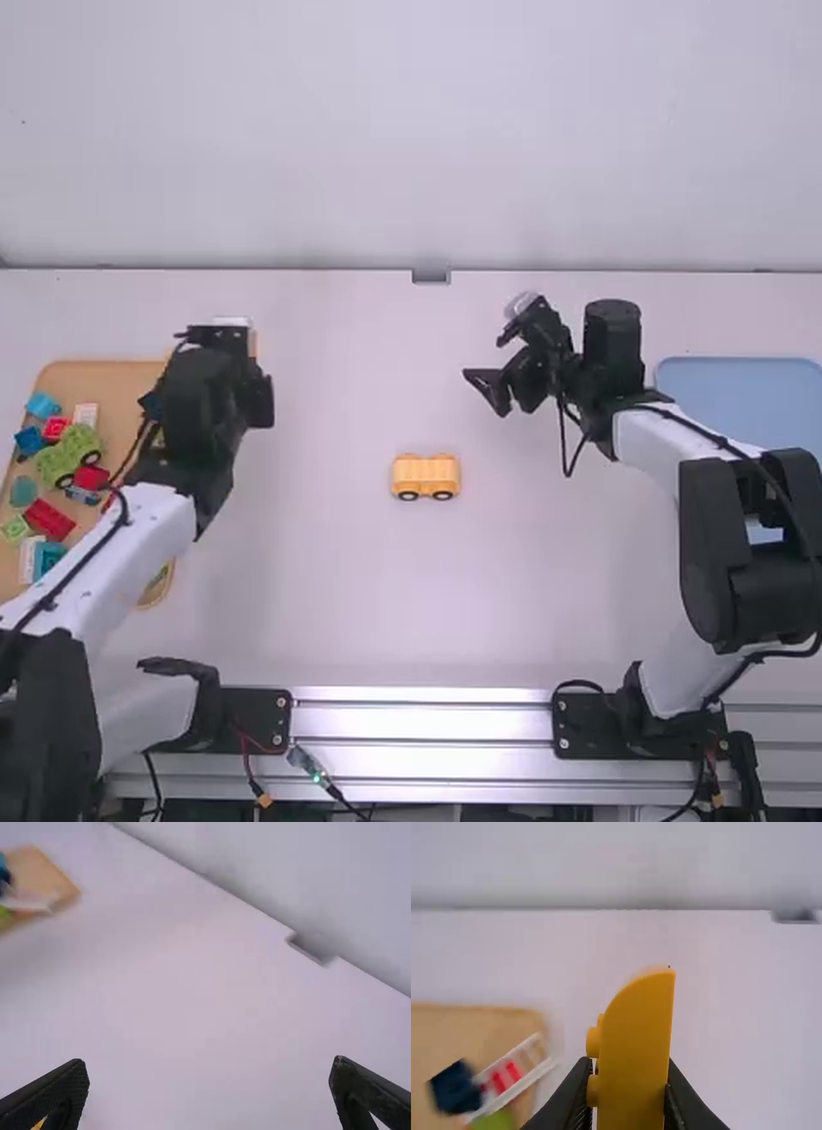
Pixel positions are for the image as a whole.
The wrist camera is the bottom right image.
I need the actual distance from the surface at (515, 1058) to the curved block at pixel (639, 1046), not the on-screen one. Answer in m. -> 0.240 m
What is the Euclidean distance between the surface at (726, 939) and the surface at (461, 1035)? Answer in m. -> 0.376 m
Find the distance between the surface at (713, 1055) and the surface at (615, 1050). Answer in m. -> 0.243 m
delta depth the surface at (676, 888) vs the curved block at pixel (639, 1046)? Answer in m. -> 0.337 m
